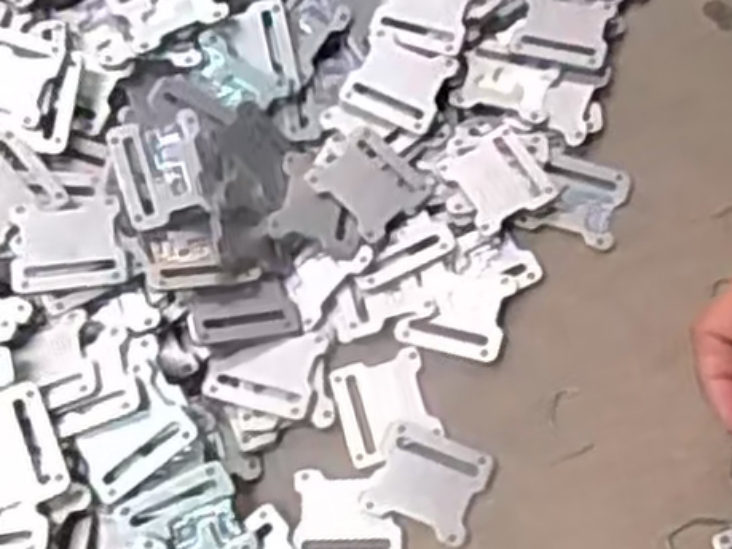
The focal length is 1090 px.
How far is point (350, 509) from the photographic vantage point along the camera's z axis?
1.607ft

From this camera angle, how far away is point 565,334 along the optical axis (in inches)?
20.17

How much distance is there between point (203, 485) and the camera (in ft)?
1.588

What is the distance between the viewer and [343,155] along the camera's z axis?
0.555m

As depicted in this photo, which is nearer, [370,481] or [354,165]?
[370,481]

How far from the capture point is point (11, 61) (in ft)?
1.775

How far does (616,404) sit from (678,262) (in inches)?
3.14

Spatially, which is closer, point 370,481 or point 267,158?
point 370,481

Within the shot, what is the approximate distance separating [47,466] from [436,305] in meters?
0.187

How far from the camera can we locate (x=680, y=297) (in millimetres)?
513

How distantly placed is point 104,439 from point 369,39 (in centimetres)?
23.9

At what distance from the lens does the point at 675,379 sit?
1.628ft

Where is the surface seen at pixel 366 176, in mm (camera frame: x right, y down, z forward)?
(1, -49, 546)

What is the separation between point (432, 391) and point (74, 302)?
0.550 ft

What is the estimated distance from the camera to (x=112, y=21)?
56.2cm

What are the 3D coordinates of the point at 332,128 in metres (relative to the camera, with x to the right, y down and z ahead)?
(-0.016, -0.075, 0.562)

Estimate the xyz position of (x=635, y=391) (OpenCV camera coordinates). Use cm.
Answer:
(12.5, 5.4, 49.7)

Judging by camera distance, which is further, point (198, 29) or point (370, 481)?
point (198, 29)

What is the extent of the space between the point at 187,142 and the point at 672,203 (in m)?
0.239

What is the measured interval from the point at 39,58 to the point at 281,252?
149 mm

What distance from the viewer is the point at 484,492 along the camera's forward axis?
485 millimetres
